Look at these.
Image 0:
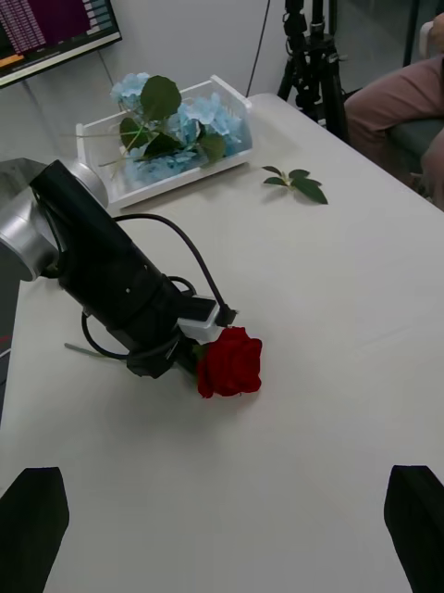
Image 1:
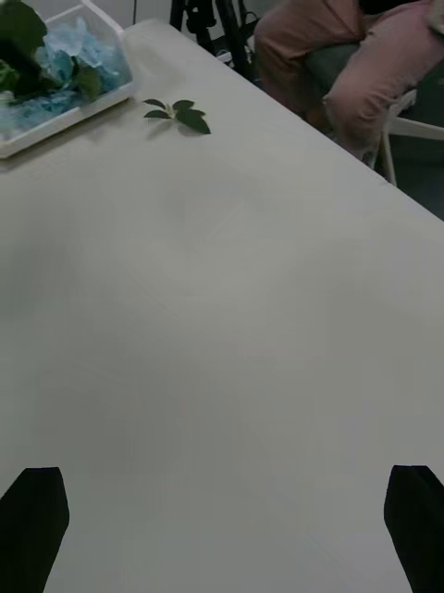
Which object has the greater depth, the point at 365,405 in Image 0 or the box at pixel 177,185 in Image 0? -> box at pixel 177,185 in Image 0
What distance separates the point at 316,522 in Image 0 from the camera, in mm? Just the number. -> 339
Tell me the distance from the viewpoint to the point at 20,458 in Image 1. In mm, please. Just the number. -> 391
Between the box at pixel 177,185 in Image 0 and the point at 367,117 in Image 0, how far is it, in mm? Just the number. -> 895
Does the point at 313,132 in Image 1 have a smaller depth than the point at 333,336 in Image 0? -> no
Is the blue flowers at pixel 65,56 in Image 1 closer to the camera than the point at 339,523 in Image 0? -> no
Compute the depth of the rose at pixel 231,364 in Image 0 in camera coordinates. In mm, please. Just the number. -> 411
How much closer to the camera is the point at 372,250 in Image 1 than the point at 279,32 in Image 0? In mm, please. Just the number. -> 1742
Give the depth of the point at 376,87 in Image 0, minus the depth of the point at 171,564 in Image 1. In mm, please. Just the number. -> 934
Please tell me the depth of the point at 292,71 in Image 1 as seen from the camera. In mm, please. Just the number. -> 1262
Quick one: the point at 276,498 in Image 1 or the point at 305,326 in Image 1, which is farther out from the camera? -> point at 305,326 in Image 1
